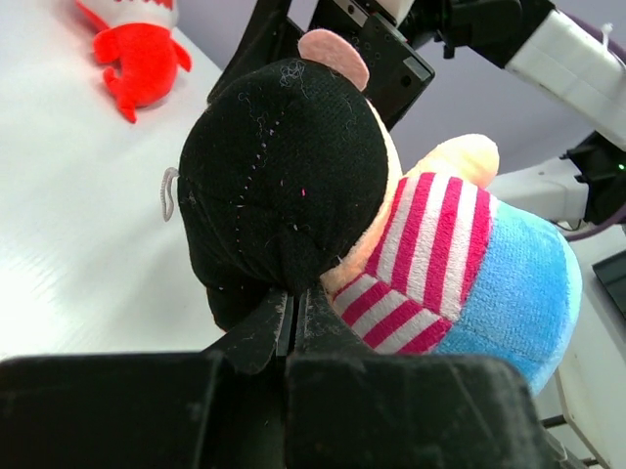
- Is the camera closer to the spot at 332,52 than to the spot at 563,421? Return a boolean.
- true
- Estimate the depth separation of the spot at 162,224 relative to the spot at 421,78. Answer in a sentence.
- The extra depth of the spot at 162,224 over the spot at 421,78 is 14.5 centimeters.
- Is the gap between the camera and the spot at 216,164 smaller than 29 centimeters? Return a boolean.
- true
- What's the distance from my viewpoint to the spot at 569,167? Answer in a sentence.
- The camera sees the spot at 569,167 at a depth of 43.8 centimeters.
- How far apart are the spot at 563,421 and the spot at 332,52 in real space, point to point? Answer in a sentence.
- The direct distance between the spot at 563,421 and the spot at 332,52 works out to 133.4 centimeters.
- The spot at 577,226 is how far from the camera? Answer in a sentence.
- The estimated depth of the spot at 577,226 from the camera is 43.2 centimeters.
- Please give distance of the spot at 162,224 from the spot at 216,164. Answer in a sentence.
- The actual distance between the spot at 162,224 and the spot at 216,164 is close to 29.8 centimeters.
